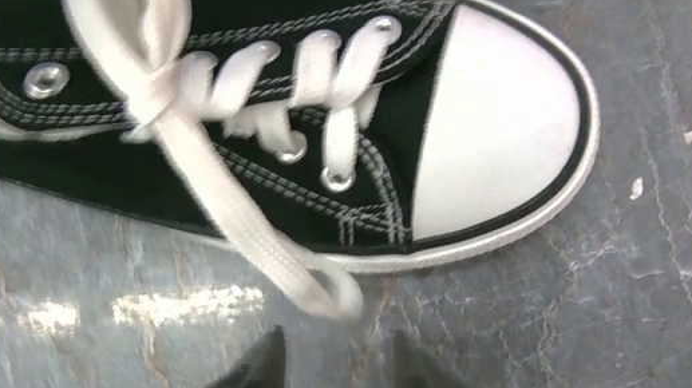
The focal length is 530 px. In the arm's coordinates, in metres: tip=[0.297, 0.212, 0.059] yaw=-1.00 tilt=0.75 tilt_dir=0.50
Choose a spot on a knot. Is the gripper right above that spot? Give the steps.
Knot: pixel (154, 99)
Going straight down, the gripper lands at: (331, 314)
Gap right in the picture ≈ -0.043 m
Gap up in the picture ≈ 0.063 m
Picture right, in the arm's axes = (cos(yaw), sin(yaw)) = (cos(-1.00), sin(-1.00)) = (0.540, -0.841)
Picture up, in the arm's axes = (-sin(yaw), cos(yaw)) = (0.841, 0.540)
Move = gap right · picture right + gap up · picture up = -0.043 · (0.540, -0.841) + 0.063 · (0.841, 0.540) = (0.030, 0.070) m
New position = tip + move = (0.297, 0.212) + (0.030, 0.070) = (0.327, 0.282) m
Length of the move = √(0.030² + 0.070²) = 0.076 m
Lined up (within 0.02 m)? 0.076 ≥ 0.02, so no
